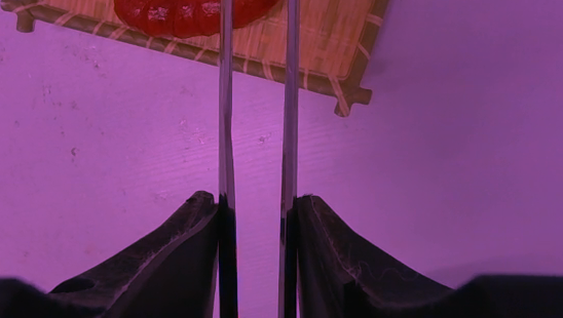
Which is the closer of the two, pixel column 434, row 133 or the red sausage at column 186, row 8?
The red sausage at column 186, row 8 is nearer the lens.
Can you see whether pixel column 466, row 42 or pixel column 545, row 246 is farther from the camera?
Pixel column 545, row 246 is further away.
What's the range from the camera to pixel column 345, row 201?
It's about 30.7 cm away.
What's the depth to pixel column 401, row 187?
It's 29.9 cm away.
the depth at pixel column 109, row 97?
Looks like 29.7 cm.
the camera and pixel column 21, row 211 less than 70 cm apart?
yes
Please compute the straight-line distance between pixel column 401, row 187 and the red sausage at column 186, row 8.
Close to 17.6 cm.
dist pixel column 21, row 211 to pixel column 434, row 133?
Somewhere around 30.8 cm.
